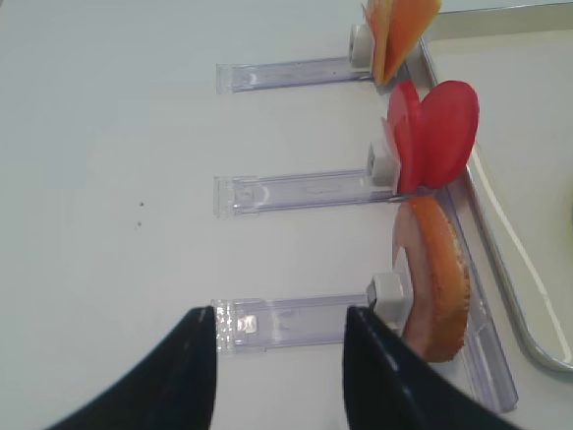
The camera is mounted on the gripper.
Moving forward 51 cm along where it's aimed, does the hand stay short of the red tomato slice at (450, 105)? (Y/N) N
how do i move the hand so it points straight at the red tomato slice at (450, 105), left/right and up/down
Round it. 12 cm right; 2 cm up
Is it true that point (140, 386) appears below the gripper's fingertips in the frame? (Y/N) Y
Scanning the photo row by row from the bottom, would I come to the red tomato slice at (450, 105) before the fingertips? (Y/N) N
